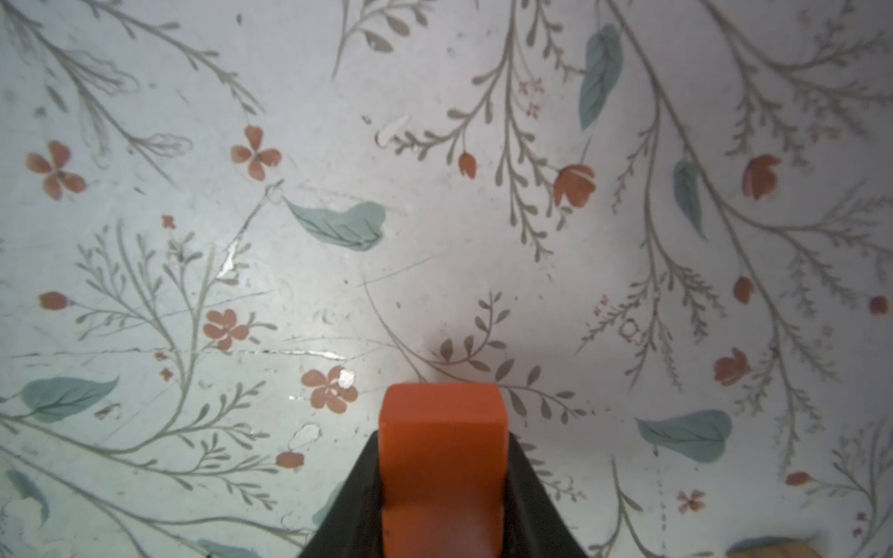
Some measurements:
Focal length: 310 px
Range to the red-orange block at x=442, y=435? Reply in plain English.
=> 7.0 cm.
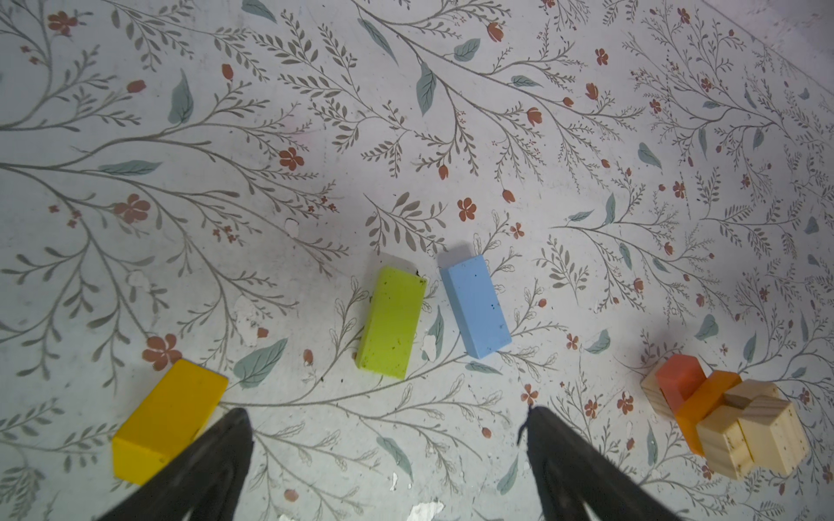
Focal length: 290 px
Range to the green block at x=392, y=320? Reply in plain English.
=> 18.1 cm.
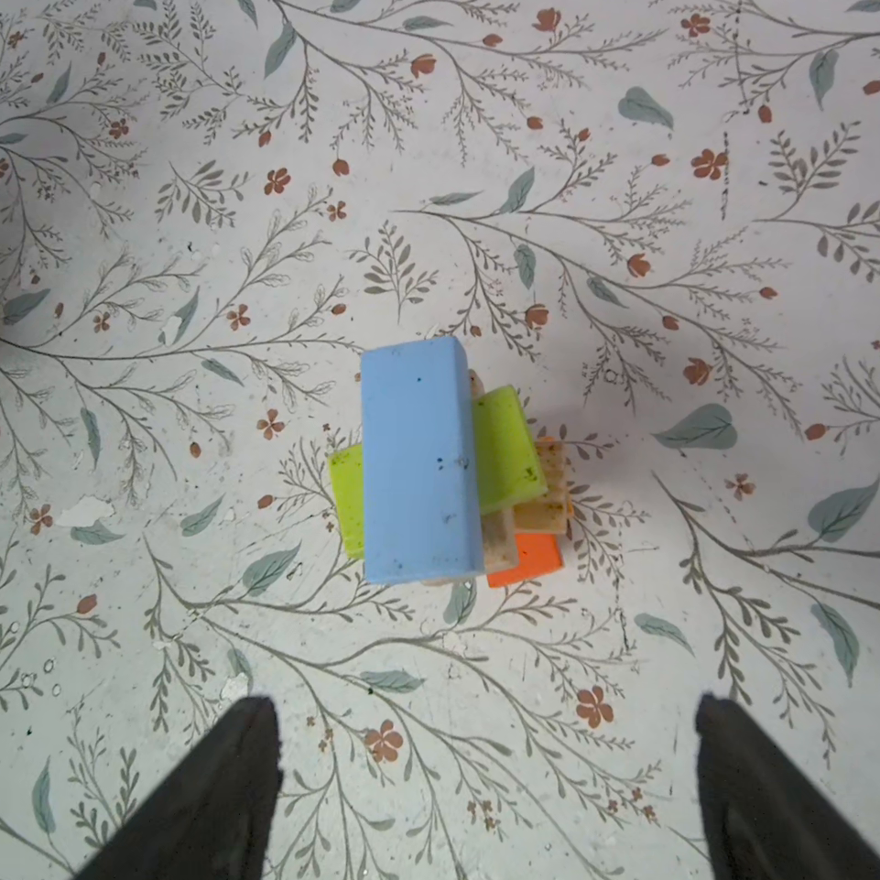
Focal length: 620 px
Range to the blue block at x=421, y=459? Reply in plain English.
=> 16.3 cm.
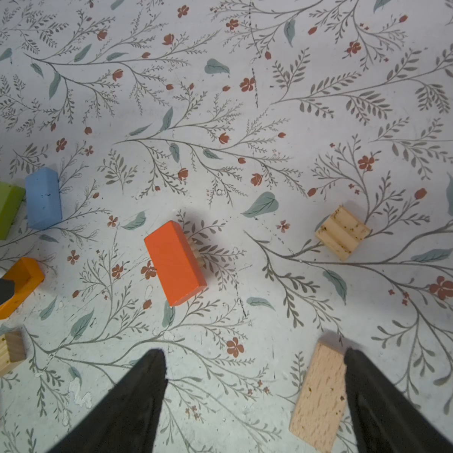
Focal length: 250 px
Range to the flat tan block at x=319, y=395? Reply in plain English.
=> 17.5 cm.
